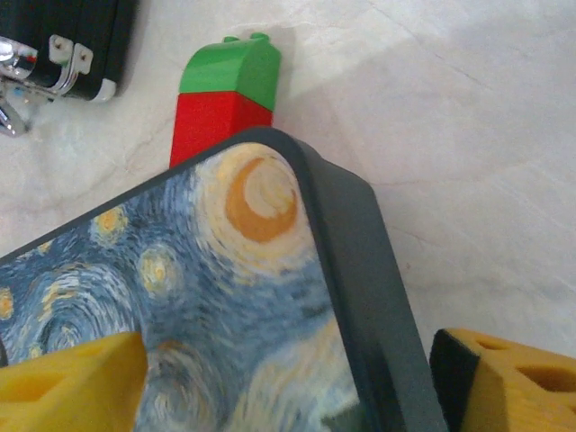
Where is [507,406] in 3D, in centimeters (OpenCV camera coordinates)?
(4.1, 3.5, 6.4)

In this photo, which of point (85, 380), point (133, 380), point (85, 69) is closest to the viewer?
point (85, 380)

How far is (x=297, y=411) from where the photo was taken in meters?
0.076

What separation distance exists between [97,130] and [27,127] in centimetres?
8.9

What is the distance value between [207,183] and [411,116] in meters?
0.091

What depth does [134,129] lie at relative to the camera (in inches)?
8.48

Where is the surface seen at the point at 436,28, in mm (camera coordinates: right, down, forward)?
(59, -73, 136)

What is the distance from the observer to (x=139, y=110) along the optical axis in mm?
214

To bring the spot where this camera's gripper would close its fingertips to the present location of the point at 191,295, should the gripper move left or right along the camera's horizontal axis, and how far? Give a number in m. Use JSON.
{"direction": "left", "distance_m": 0.025}

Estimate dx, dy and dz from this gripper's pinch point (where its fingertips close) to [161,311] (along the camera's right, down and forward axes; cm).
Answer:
(-3.5, -0.9, 0.3)

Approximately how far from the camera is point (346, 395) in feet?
0.234

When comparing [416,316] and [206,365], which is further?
[416,316]

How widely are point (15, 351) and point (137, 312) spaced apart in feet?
0.229

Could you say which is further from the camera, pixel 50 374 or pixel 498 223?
pixel 498 223

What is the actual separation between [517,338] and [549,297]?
0.69 inches

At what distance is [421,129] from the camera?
0.450 feet

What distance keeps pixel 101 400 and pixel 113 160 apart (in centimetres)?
18.2

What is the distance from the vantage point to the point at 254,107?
6.05 inches

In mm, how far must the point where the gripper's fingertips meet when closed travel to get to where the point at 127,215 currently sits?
60

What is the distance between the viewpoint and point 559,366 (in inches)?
2.75

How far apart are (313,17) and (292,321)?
0.465ft

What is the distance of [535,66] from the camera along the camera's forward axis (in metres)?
0.120

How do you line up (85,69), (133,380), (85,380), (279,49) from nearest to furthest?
(85,380)
(133,380)
(279,49)
(85,69)

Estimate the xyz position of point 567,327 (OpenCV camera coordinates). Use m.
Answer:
(0.092, 0.036, 0.114)

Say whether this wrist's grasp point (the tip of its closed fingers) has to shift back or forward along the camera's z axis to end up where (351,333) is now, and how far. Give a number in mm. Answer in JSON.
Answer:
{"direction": "back", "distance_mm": 21}

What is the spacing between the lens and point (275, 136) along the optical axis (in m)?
0.082

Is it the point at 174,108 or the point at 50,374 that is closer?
the point at 50,374
